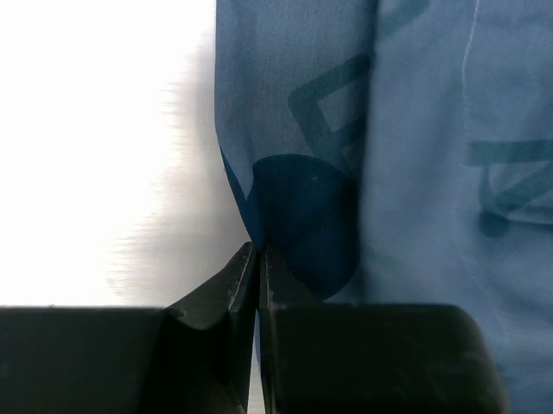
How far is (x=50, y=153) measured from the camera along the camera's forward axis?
11.8 cm

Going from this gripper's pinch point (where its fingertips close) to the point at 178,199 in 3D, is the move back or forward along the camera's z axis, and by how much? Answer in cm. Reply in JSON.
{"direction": "back", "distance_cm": 1.8}

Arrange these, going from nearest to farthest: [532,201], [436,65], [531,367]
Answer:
[436,65]
[532,201]
[531,367]

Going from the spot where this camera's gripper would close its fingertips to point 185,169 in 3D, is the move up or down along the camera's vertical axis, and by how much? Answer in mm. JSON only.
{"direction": "up", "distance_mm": 33}

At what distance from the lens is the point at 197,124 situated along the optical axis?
0.412 feet

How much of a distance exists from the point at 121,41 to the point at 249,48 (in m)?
0.044

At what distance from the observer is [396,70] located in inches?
5.18

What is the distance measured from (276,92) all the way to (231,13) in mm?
31

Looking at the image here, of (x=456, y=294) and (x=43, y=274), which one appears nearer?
(x=43, y=274)

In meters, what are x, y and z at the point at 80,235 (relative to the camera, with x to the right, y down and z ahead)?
(-0.074, 0.009, 0.130)

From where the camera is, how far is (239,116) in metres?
0.129

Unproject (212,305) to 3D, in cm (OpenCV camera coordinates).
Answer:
(-1.4, 2.2, 8.0)

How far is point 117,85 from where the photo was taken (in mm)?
117

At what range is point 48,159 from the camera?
119mm

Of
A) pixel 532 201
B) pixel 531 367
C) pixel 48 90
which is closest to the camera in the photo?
pixel 48 90

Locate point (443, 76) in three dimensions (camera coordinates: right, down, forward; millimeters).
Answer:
(69, -55, 135)

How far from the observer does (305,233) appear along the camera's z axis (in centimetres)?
14.6

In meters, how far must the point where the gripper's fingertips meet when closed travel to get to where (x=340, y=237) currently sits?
0.036

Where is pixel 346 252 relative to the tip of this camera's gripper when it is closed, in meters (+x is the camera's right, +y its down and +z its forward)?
(0.038, 0.001, 0.004)

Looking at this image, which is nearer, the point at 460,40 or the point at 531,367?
the point at 460,40

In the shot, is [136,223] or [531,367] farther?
[531,367]

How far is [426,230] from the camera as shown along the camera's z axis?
0.503 ft

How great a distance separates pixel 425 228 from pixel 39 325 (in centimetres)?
15.1

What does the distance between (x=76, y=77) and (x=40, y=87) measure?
0.012m

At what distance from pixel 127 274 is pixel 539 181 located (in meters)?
0.186

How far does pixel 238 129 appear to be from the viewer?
131mm

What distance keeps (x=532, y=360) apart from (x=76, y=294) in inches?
9.29
